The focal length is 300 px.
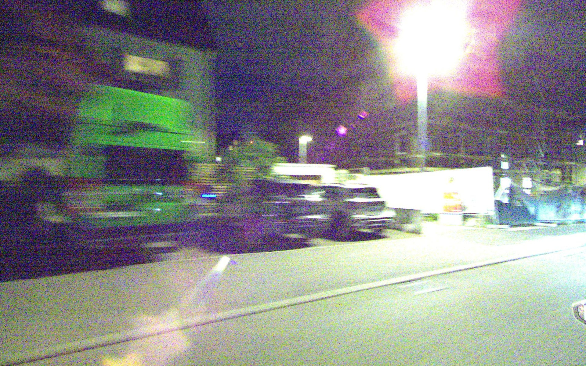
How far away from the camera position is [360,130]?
74.3ft

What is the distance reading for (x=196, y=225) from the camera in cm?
602

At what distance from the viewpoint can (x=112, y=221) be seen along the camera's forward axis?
5.18m

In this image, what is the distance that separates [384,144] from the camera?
20.8 m

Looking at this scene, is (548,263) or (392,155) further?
(392,155)

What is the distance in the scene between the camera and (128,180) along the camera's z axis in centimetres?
527

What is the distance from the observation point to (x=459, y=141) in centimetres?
2072

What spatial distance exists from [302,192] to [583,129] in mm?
39830

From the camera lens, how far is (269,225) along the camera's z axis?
7036mm

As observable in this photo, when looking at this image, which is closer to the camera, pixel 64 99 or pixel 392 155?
pixel 64 99

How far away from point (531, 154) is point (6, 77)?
3214 cm

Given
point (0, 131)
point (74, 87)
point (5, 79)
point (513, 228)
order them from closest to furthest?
point (5, 79)
point (74, 87)
point (0, 131)
point (513, 228)

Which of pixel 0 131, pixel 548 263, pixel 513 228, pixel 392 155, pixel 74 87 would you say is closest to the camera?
pixel 74 87

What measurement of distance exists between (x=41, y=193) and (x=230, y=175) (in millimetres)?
5929

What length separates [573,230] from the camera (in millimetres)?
11263

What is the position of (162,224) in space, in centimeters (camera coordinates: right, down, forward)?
(-251, 71, 568)

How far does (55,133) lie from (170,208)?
374 cm

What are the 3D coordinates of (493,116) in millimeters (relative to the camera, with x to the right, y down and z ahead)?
(14782, -4914, 22424)

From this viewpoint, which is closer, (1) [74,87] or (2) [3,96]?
(2) [3,96]

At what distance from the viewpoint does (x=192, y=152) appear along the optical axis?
6.05 metres

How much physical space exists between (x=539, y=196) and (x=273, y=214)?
1355 centimetres

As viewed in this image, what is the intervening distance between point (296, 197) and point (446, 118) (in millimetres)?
14715

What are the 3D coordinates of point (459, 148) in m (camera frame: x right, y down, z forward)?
(11.34, -2.47, 20.77)
